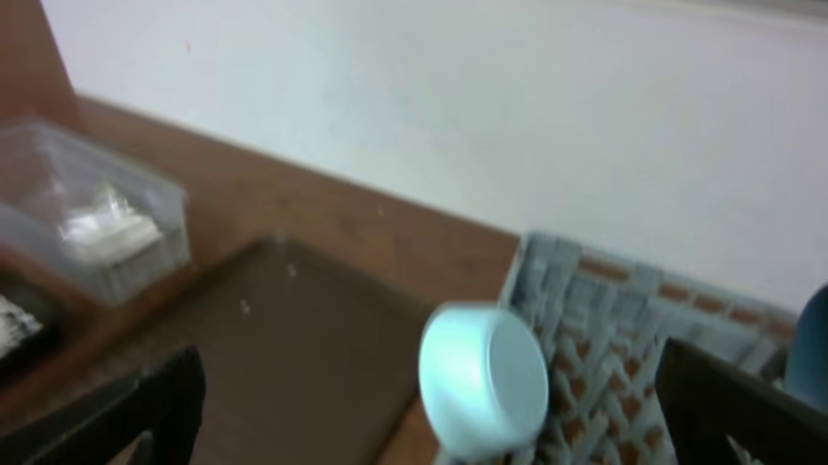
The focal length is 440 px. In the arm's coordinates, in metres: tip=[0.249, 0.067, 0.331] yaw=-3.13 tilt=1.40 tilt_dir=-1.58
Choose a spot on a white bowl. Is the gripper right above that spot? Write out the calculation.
White bowl: at (483, 378)
Going straight down, the gripper lands: below the picture
Offset right in the picture ≈ 0.049 m
Offset up in the picture ≈ 0.129 m
Picture right, in the arm's axes = (cos(yaw), sin(yaw)) = (cos(-3.13), sin(-3.13)) = (-1.000, -0.012)
Picture up, in the arm's axes = (-sin(yaw), cos(yaw)) = (0.012, -1.000)
Move = offset right × picture right + offset up × picture up = 0.049 × (-1.000, -0.012) + 0.129 × (0.012, -1.000) = (-0.047, -0.130) m
Target = tip + move = (0.249, 0.067) + (-0.047, -0.130) = (0.202, -0.063) m
Distance to move = √((-0.047)² + (-0.130)²) = 0.138 m
Lined up (within 0.02 m)? 0.138 ≥ 0.02, so no
